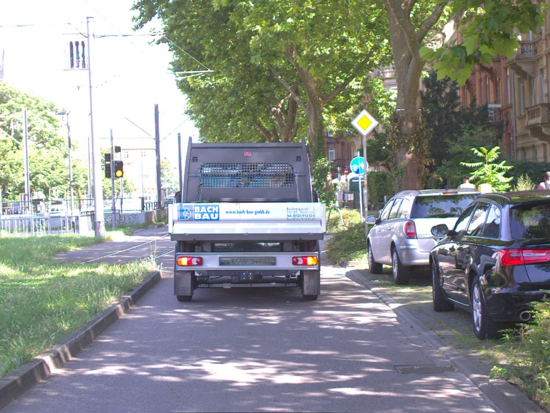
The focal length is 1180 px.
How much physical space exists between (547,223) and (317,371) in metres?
2.59

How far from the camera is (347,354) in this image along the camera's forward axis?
38.0 ft

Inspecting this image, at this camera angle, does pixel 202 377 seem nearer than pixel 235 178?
Yes

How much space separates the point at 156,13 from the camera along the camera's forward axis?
44339 millimetres

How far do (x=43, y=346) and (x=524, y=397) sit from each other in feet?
16.4

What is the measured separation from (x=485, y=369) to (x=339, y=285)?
9531mm

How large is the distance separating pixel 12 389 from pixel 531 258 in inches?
194

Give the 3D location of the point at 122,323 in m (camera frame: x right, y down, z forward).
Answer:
(-1.81, 1.38, 13.95)

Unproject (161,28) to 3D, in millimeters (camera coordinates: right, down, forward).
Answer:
(-4880, -7602, 50435)

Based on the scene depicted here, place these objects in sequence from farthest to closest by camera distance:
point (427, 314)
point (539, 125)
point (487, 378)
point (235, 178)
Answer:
point (539, 125), point (235, 178), point (427, 314), point (487, 378)

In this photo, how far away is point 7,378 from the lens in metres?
8.99

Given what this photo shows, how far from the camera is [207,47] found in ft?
170

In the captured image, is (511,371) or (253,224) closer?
(511,371)

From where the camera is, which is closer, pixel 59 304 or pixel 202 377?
pixel 202 377

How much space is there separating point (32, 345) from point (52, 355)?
0.65 meters

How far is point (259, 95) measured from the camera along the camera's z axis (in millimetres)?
53245

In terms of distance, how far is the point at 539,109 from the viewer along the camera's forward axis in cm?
5701

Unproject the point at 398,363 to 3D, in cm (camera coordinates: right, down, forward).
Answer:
(114, 144, 1091)

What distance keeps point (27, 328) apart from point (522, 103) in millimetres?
54733

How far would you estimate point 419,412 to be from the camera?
27.4 ft

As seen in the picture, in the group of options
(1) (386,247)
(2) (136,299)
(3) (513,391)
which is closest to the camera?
(3) (513,391)

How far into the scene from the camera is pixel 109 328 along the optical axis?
12806 mm

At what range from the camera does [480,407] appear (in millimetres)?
8543
